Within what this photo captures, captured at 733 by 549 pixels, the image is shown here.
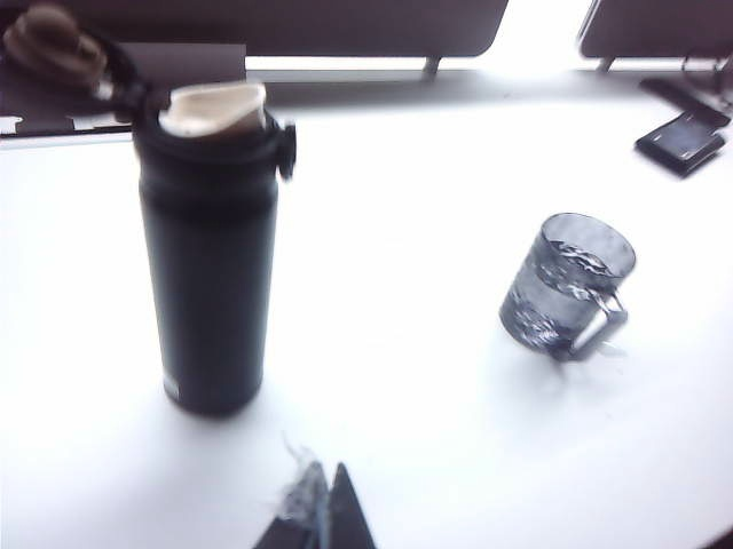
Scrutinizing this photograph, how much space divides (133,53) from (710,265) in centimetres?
69.4

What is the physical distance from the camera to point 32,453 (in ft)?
0.987

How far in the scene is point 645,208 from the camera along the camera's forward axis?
2.172ft

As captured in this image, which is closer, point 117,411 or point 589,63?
point 117,411

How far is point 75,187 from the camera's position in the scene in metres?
0.471

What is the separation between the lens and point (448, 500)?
333 millimetres

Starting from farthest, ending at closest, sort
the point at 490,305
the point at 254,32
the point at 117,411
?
the point at 254,32 → the point at 490,305 → the point at 117,411

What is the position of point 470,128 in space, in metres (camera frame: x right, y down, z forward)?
(0.130, -0.204, 0.721)

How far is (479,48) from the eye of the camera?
83.5 centimetres

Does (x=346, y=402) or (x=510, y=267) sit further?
(x=510, y=267)

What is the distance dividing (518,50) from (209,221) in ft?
3.046

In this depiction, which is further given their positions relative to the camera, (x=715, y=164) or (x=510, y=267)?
(x=715, y=164)

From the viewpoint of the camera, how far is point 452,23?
0.777 meters

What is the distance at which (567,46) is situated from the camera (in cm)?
103.1

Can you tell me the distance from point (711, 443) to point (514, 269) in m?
0.216

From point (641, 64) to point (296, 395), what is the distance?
1.089 m

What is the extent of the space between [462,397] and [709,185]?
1.931 ft

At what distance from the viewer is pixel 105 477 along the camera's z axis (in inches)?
11.80

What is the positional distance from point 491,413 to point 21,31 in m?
0.350

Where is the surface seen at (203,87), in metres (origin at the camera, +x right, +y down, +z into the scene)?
(-0.211, -0.231, 0.638)

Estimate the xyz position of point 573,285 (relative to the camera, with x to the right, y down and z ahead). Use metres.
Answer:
(0.146, 0.007, 0.388)

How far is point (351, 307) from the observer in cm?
43.6

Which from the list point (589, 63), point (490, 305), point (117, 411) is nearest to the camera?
point (117, 411)
